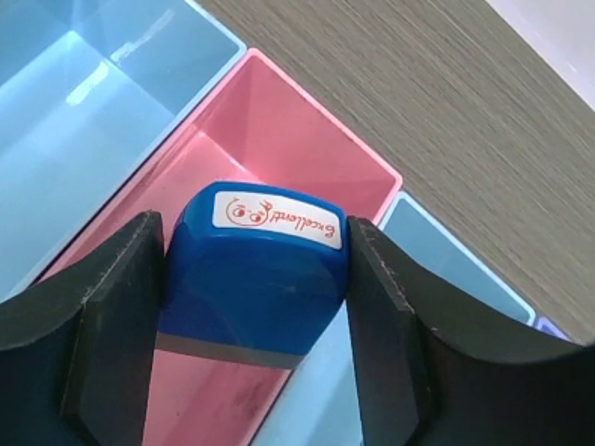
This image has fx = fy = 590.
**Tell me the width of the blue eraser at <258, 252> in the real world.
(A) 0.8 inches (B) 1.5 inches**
(B) 1.5 inches

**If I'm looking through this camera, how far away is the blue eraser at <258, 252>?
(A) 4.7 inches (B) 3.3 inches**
(A) 4.7 inches

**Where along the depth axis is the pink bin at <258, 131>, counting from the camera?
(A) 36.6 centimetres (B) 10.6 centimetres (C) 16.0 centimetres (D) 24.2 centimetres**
(D) 24.2 centimetres

